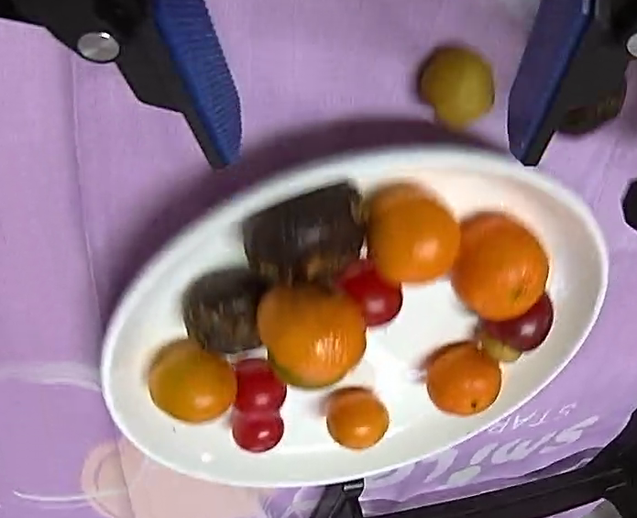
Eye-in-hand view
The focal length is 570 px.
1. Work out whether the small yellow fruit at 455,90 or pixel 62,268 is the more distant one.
Pixel 62,268
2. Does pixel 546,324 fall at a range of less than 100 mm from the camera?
No
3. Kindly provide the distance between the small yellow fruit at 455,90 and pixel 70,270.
Approx. 166 mm
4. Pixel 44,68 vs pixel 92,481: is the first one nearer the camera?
Yes
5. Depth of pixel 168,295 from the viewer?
Approx. 237 mm
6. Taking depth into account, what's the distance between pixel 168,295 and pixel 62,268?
Approx. 48 mm
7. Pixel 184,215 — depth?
Approx. 220 mm
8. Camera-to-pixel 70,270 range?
Approx. 219 mm
